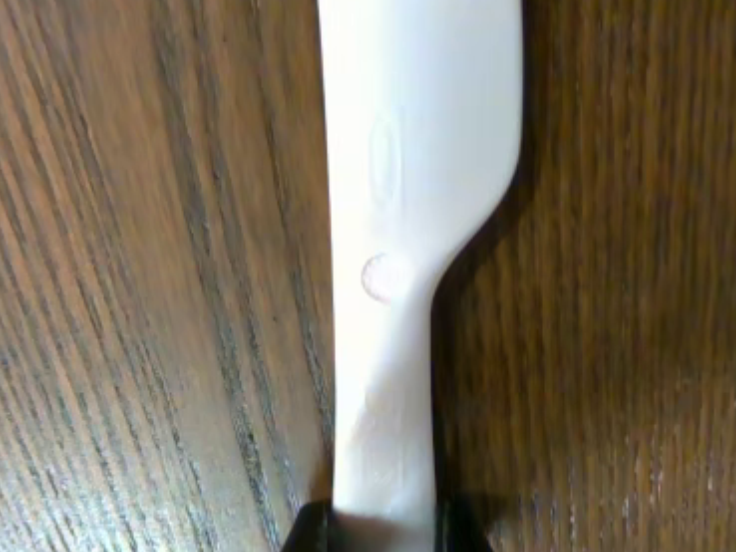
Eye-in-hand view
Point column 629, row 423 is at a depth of 9.0 centimeters.
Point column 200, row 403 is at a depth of 9.0 centimeters.
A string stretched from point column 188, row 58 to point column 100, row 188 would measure 1.9 centimeters.
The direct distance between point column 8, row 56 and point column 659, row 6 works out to 7.5 centimeters.
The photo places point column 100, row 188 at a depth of 8.2 centimeters.
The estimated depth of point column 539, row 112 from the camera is 7.8 centimeters.
